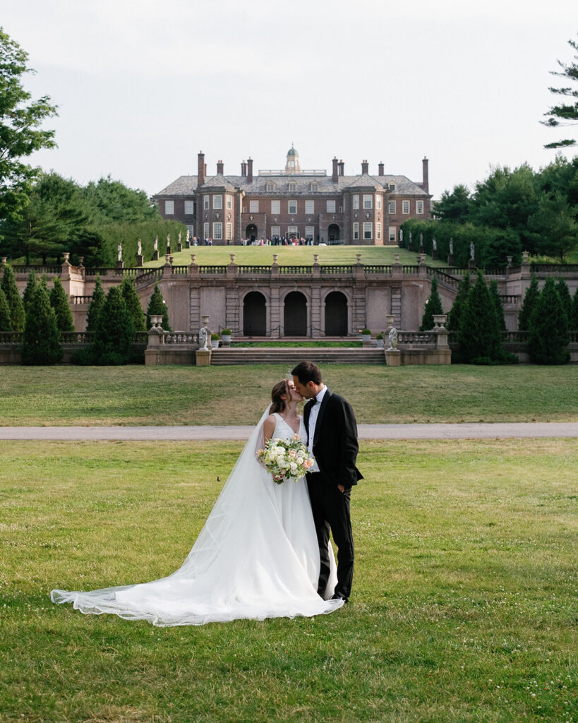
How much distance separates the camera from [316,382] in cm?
693

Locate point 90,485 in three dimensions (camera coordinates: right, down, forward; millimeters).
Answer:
(-2940, 1836, 12312)

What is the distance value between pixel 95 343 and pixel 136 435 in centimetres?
1972

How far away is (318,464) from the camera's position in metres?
7.11

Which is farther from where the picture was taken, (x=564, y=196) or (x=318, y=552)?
(x=564, y=196)

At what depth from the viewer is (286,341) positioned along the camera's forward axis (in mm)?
47438

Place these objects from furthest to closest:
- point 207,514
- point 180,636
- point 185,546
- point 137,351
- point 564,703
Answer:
point 137,351, point 207,514, point 185,546, point 180,636, point 564,703

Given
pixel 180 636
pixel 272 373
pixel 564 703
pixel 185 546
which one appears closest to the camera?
pixel 564 703

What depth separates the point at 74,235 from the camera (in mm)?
69625

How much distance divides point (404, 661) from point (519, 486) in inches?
281

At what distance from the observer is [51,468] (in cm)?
1412

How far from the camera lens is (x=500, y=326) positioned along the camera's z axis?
39.4 meters

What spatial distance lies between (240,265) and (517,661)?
172ft

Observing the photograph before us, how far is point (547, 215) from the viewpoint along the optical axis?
2505 inches

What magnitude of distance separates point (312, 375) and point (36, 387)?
23.6m

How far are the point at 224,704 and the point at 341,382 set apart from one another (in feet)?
81.4

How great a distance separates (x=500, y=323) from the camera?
40312 mm

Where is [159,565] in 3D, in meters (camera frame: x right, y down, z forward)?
(-1.24, 1.96, 7.98)

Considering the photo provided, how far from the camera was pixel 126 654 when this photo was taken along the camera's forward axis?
565 centimetres

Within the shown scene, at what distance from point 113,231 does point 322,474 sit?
2717 inches

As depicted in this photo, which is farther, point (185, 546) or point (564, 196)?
point (564, 196)

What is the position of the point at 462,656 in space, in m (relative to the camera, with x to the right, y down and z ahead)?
(1.16, 1.97, 5.56)

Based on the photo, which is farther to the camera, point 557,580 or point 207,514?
point 207,514
